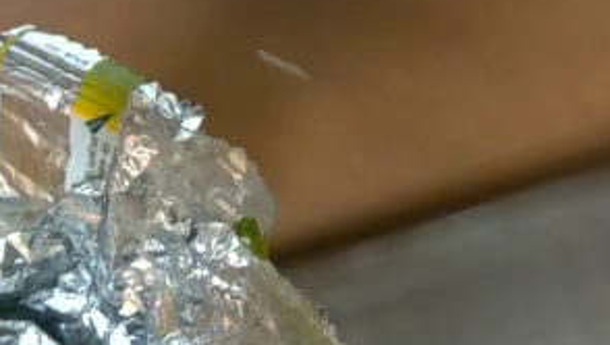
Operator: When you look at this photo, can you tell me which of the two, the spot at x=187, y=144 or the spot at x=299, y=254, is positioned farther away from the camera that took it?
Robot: spot at x=299, y=254
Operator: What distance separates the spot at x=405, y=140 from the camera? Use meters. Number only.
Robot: 0.281
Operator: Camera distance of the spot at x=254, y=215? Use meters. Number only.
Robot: 0.108
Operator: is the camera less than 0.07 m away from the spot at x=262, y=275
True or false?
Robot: false
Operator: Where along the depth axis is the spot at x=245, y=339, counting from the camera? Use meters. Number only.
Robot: 0.103
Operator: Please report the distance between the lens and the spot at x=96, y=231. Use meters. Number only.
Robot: 0.111
